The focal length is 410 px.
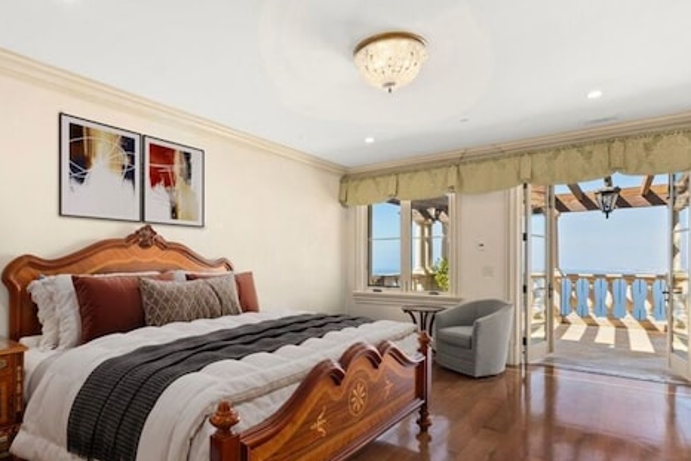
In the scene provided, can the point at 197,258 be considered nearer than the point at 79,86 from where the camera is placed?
No

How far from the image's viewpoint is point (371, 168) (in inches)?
223

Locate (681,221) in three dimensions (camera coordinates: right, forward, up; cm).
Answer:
(324, 425, 6)

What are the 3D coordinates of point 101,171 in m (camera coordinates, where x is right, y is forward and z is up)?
(-1.89, 3.08, 0.45)

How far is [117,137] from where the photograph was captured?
3.19 m

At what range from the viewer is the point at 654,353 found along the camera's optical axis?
5215 millimetres

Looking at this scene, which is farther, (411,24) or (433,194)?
(433,194)

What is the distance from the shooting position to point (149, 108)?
3378 mm

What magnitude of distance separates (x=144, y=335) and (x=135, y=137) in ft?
5.82

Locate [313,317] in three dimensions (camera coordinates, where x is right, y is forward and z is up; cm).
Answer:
(-26, 312, -69)

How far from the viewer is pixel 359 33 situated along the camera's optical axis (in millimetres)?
2460

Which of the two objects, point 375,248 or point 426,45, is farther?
point 375,248

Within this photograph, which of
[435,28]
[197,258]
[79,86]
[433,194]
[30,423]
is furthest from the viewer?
[433,194]

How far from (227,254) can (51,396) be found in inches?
90.3

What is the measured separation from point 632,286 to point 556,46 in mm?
6126

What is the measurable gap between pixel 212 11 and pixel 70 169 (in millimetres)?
1600

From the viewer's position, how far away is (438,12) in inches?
90.7

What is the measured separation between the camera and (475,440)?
2628 millimetres

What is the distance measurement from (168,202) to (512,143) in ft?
11.8

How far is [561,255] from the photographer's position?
26.5 feet

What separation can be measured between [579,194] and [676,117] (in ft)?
13.4

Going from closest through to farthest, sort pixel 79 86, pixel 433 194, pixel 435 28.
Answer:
pixel 435 28 → pixel 79 86 → pixel 433 194

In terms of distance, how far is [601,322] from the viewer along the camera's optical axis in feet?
24.1
